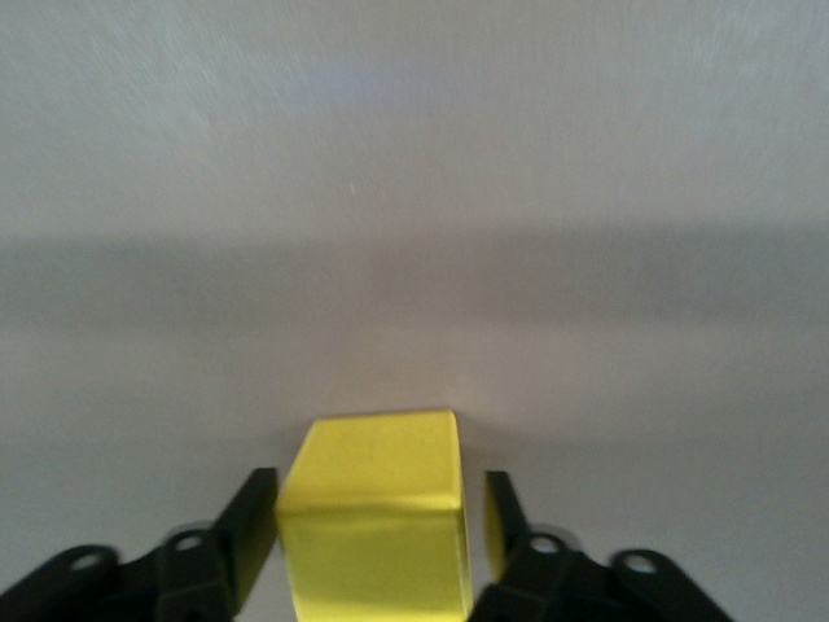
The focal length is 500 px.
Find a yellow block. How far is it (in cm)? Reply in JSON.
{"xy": [369, 504], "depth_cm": 13.2}
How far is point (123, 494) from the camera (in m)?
0.19
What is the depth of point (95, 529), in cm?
19.2
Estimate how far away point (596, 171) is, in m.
0.15
